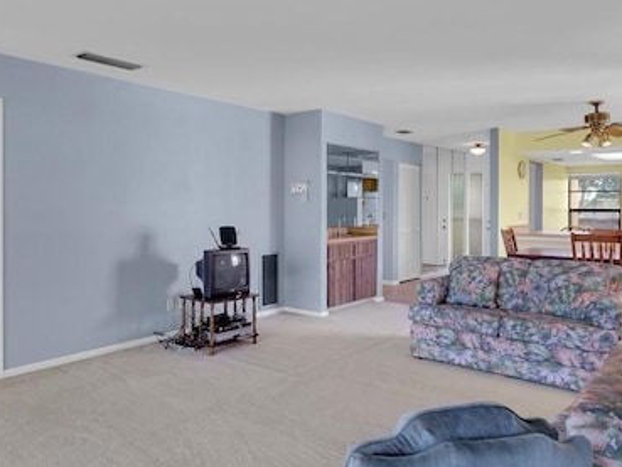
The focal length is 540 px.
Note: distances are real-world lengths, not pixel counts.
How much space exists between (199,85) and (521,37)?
2.74m

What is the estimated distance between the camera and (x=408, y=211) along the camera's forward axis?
31.6 feet

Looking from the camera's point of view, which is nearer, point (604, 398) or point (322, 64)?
point (604, 398)

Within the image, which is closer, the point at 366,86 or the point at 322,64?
the point at 322,64

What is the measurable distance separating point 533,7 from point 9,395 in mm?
4151

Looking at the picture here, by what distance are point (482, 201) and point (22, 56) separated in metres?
9.27

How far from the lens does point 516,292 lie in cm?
484

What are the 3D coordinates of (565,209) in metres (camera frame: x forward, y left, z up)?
(12.36, -5.42, 0.53)

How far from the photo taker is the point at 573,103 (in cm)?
614

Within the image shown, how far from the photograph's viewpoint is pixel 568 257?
612cm

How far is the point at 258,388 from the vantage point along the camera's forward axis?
3937 mm

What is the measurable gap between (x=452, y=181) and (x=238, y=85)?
669cm

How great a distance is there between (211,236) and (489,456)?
488 cm

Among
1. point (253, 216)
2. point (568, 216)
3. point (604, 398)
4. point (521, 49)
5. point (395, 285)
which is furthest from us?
point (568, 216)

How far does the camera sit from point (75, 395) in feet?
11.9

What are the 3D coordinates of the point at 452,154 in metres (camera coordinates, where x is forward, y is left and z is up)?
(10.67, -2.67, 1.54)

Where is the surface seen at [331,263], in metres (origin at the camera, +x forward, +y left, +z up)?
(6.75, -0.22, -0.37)

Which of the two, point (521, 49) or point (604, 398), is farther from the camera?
point (521, 49)

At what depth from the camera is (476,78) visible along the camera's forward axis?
4885mm

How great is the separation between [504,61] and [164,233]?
132 inches

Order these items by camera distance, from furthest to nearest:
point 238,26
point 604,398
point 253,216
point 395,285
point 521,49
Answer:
point 395,285 → point 253,216 → point 521,49 → point 238,26 → point 604,398

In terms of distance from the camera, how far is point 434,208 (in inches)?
408

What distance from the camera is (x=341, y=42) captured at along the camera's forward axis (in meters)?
3.76
